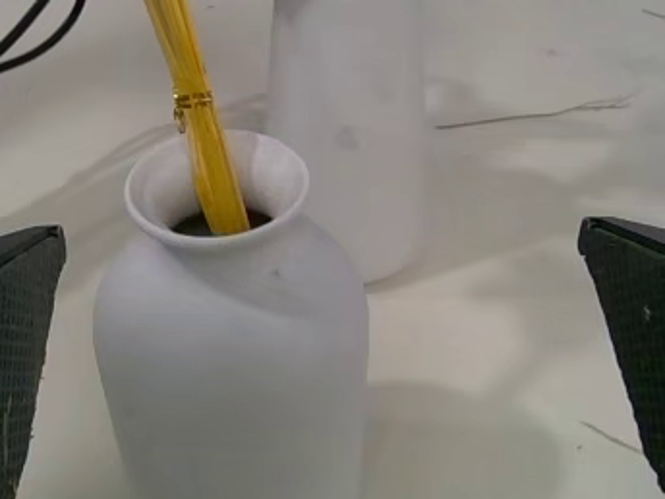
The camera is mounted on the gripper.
Prompt: So is pixel (180, 329) further from the camera than 10 centimeters, would you say? Return JSON.
Response: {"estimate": true}

Prompt: What is the distance between the camera and pixel (652, 159)? (in centimeters) Return JSON.
Response: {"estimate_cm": 43.1}

Prompt: Depth to pixel (536, 155), please. (in centimeters) Return JSON.
Response: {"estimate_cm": 43.1}

Prompt: Need to know the nearer one: pixel (213, 360) or pixel (310, 37). Return JSON.
Response: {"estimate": "pixel (213, 360)"}

Prompt: What distance is pixel (575, 142) from the camera at? (in centimeters) Return JSON.
Response: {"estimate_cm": 44.1}

Prompt: Estimate the distance between the camera and pixel (646, 293). (in centimeters) Return JSON.
Response: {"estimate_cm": 9.0}

Prompt: I need the actual distance from pixel (652, 159) to pixel (213, 360), not the on-screen one. (in centimeters) Return JSON.
Response: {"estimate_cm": 32.7}

Prompt: Estimate the distance that separates pixel (646, 293) and pixel (310, 37). (in centimeters) Return JSON.
Response: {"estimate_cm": 21.4}

